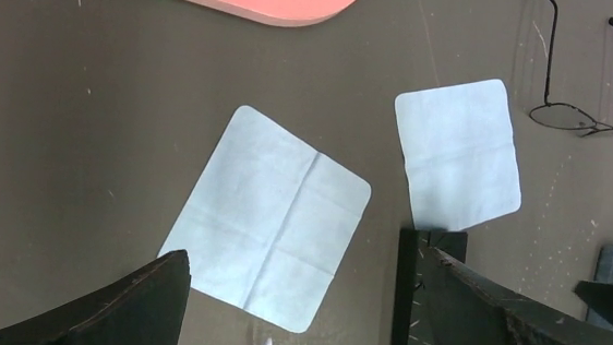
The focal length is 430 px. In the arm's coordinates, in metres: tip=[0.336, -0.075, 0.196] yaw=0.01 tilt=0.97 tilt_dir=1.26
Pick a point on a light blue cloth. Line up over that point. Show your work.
Light blue cloth: at (267, 222)
Spot straight below the gripper: (204, 238)
Offset right in the picture: about 0.048 m
Offset up in the picture: about 0.012 m
Picture right, in the arm's axes = (cos(yaw), sin(yaw)) = (cos(0.01), sin(0.01)) = (1.000, 0.010)
Picture up, in the arm's axes = (-sin(yaw), cos(yaw)) = (-0.010, 1.000)
Move = offset right * picture right + offset up * picture up = 0.048 * (1.000, 0.010) + 0.012 * (-0.010, 1.000) = (0.048, 0.012) m
New position = tip + move = (0.336, -0.075) + (0.048, 0.012) = (0.384, -0.063) m
Distance to move = sqrt(0.048^2 + 0.012^2) = 0.049 m
Lined up to begin with (within 0.02 m)? 0.049 >= 0.02, so no
